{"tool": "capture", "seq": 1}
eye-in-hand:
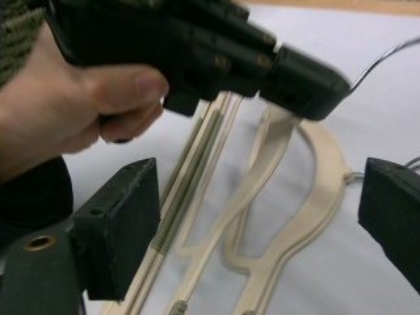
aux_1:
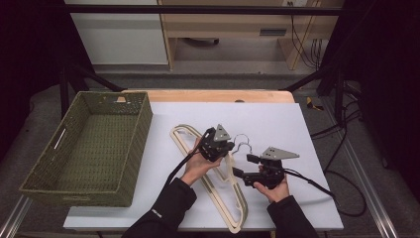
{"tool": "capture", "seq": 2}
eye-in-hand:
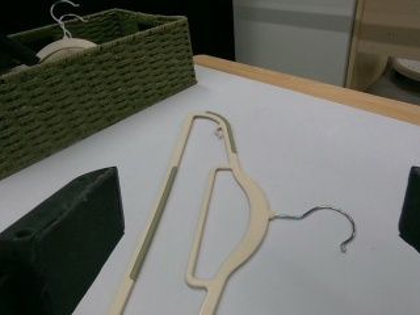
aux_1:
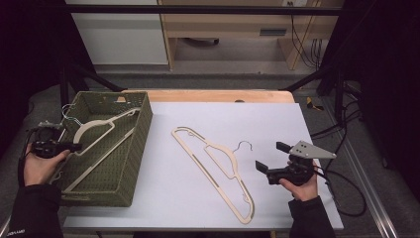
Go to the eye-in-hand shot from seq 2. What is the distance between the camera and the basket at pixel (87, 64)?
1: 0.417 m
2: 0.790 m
1
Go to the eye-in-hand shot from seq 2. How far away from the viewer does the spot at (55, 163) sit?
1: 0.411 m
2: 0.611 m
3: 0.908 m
1
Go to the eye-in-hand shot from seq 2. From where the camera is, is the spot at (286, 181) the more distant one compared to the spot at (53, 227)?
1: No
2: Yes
2
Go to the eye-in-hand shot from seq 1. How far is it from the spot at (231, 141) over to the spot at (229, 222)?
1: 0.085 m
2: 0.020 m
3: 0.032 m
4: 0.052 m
1
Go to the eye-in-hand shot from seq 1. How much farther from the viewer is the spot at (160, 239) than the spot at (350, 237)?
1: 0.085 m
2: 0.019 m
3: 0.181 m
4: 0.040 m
4
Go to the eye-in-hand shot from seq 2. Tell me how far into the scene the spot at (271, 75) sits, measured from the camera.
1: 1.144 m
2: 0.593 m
2
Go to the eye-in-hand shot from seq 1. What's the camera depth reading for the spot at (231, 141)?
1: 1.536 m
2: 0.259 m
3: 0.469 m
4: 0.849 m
2
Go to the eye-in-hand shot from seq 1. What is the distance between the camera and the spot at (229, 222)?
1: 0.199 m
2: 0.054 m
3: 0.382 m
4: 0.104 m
1
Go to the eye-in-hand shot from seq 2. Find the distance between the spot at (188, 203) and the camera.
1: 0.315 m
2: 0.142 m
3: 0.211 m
1
